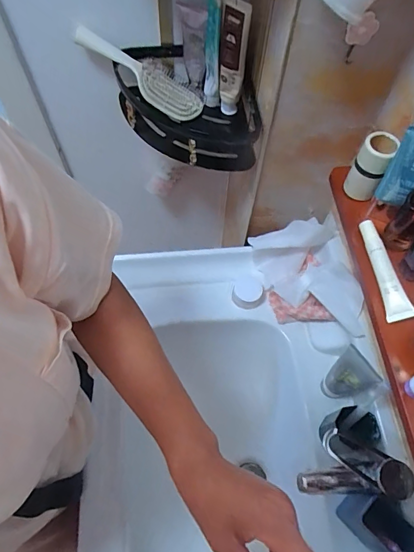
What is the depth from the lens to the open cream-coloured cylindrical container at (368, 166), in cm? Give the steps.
Opposite edges: (387, 132), (352, 199)
True span across the view ≈ 8.8 cm
Span in pixels = √((387 − 352)² + (199 − 132)²) = 76 px
Focal length ≈ 390 px
Depth = focal length × true span / span in pixels = 390 × 8.8 / 76 = 45.2 cm
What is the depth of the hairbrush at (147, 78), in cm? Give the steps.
Opposite edges: (79, 24), (193, 119)
True span across the view ≈ 24.5 cm
Span in pixels = √((193 − 79)² + (119 − 24)²) = 148 px
Depth = focal length × true span / span in pixels = 390 × 24.5 / 148 = 64.6 cm
